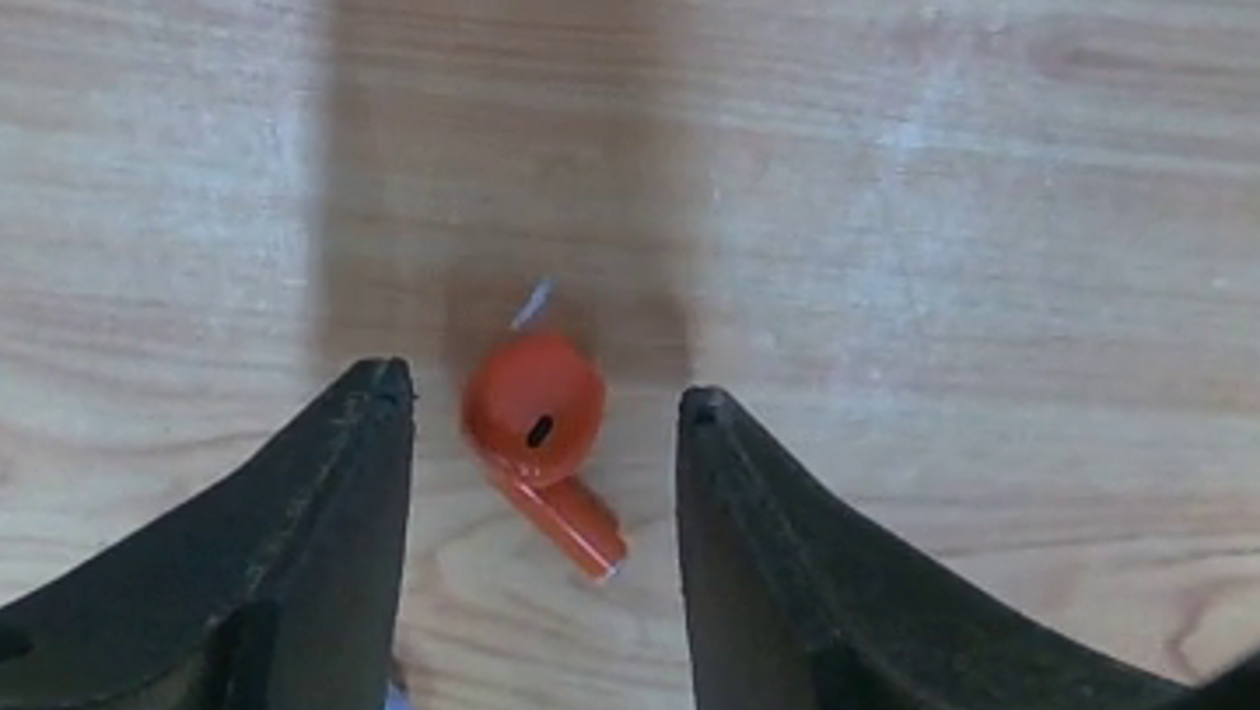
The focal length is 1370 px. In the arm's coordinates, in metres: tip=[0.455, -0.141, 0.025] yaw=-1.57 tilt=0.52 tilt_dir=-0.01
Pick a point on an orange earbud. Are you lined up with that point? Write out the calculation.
Orange earbud: pixel (537, 389)
Going straight down, the gripper lands at: (533, 389)
Error right in the image ≈ 0.000 m
Error up in the image ≈ 0.000 m
Image right, in the arm's axes = (cos(yaw), sin(yaw)) = (cos(-1.57), sin(-1.57)) = (0.001, -1.000)
Image up, in the arm's axes = (-sin(yaw), cos(yaw)) = (1.000, 0.001)
Move = error right × image right + error up × image up = 0.000 × (0.001, -1.000) + 0.000 × (1.000, 0.001) = (0.000, 0.000) m
Target = tip + move = (0.455, -0.141) + (0.000, 0.000) = (0.455, -0.141) m
Length of the move = √(0.000² + 0.000²) = 0.000 m
Lined up (within 0.02 m)? 0.000 < 0.02, so yes
